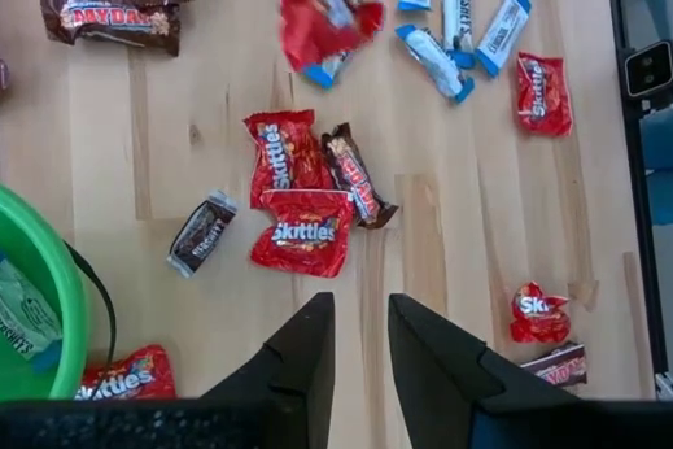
required lateral move for the light-blue bar near (17, 308) = Left
TCP to the light-blue bar near (17, 308) along tool axis = 15.2 cm
